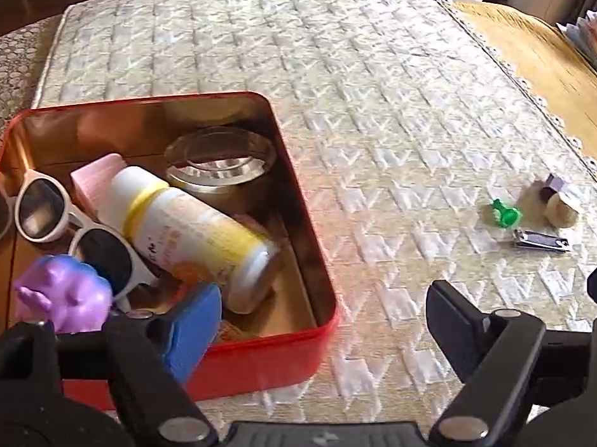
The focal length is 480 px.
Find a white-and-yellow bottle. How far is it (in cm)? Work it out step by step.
Pixel: (196, 235)
Opposite edges: (162, 269), (202, 201)
Size in the image = √((202 − 162)² + (269 − 201)²) = 79 px
True size ≈ 4.4 cm
Depth = focal length × true size ÷ size in the image = 480 × 4.4 ÷ 79 = 26.7 cm
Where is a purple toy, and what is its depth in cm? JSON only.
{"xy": [66, 293], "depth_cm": 20.1}
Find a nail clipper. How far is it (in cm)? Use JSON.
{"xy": [543, 240], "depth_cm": 34.8}
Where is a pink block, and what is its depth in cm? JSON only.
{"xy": [95, 181], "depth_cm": 30.1}
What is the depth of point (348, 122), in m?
0.42
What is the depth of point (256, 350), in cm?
19.9
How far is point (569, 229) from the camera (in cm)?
37.0
